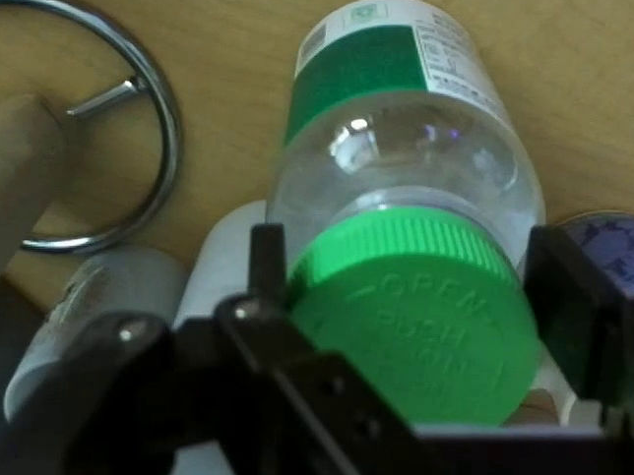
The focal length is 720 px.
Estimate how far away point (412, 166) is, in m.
0.180
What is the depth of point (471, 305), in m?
0.153
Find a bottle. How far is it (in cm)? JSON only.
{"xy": [405, 203], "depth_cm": 17.1}
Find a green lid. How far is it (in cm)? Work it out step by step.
Position in the image: (405, 284)
Opposite edges: (328, 229), (527, 392)
Span in the image = sqrt((527 - 328)**2 + (392 - 229)**2) = 257 px
True span ~ 5.6 cm
Depth = focal length * true span / span in the image = 720 * 5.6 / 257 = 15.7 cm
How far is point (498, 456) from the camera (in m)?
0.091
